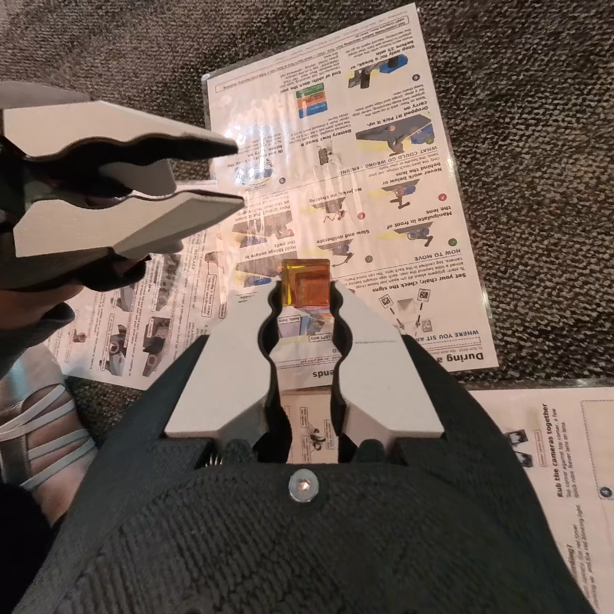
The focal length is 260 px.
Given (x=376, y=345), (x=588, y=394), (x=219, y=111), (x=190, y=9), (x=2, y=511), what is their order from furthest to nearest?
(x=190, y=9) > (x=219, y=111) > (x=2, y=511) > (x=588, y=394) > (x=376, y=345)

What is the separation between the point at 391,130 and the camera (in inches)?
11.88

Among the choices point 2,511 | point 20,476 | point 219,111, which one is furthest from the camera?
point 219,111

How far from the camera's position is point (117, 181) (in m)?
0.15

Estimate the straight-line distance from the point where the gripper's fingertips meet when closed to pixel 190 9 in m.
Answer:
0.52

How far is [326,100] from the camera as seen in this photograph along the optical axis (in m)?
0.32

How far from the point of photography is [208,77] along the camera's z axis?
36.7 cm

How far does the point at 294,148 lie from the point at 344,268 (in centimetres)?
17.0

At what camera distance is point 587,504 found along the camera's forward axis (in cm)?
22.7

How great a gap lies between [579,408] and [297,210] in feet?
1.13

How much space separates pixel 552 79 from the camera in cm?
27.0

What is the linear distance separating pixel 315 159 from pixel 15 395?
438 mm

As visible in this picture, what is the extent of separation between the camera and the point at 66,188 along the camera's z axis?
0.437 feet

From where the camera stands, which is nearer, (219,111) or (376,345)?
(376,345)

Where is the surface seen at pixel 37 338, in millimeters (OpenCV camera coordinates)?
(-217, 26, 207)

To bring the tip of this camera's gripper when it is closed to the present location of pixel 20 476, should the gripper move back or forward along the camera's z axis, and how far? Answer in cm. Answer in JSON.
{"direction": "forward", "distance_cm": 12.8}

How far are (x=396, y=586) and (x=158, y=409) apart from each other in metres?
0.06

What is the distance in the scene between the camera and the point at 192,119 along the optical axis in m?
0.36

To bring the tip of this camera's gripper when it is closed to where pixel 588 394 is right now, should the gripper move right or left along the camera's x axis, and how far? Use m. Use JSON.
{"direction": "right", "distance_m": 0.257}

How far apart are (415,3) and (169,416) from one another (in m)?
0.49

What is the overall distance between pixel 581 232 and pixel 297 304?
306 millimetres

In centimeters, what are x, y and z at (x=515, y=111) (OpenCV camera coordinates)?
(22.2, -20.9, 27.5)

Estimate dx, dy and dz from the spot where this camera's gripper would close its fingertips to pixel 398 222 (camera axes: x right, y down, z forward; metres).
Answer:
(0.103, -0.081, 0.136)

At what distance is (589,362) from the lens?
238 mm

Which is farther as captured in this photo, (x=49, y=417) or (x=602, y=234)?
(x=49, y=417)

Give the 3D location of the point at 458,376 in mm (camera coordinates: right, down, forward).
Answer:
(153, 71, 261)
